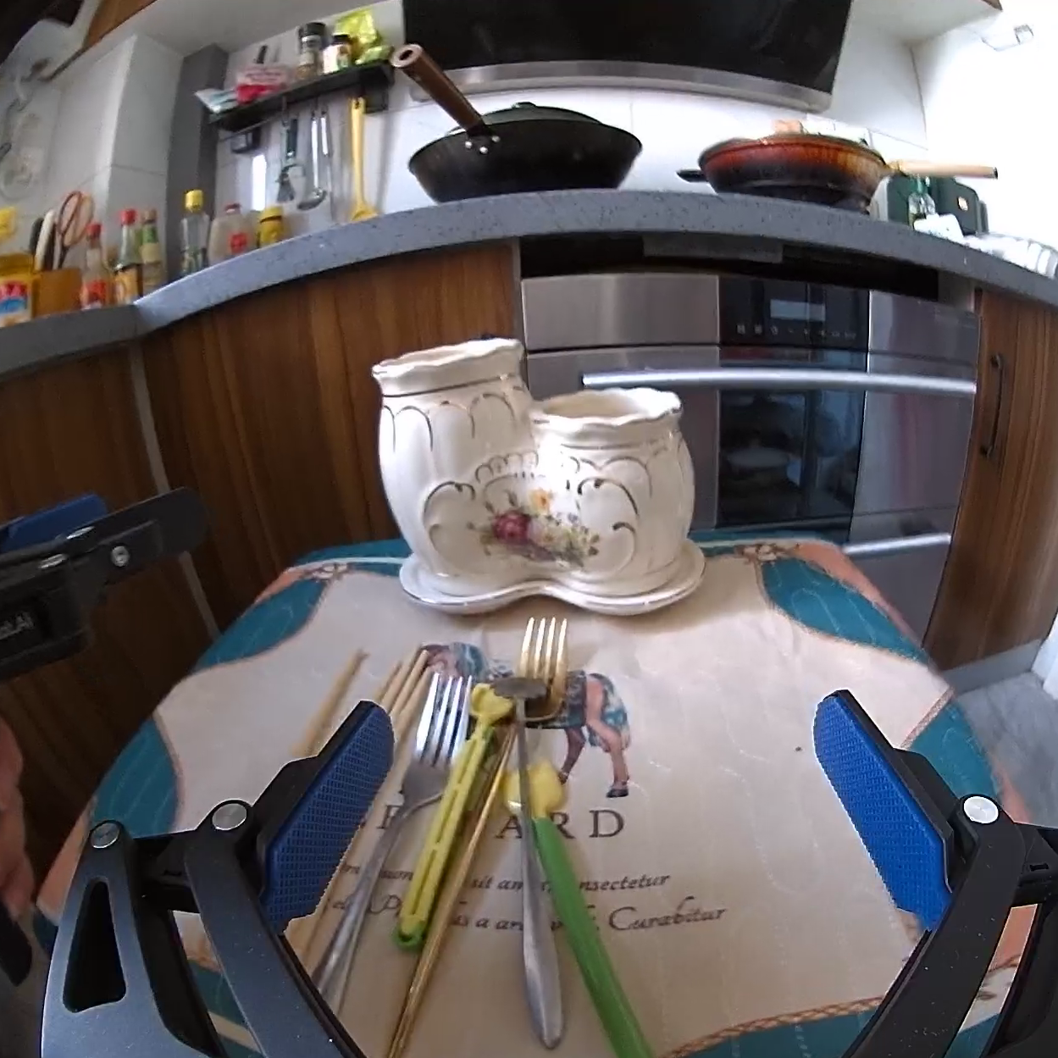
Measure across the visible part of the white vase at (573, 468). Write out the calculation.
Actual span ≈ 16.6 cm
Edge pixels: (379, 467), (692, 470)
Span in the image = √((692 - 379)² + (470 - 467)²) = 313 px
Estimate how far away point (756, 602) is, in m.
0.299
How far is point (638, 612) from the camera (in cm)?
27.7
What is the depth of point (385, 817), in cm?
17.7
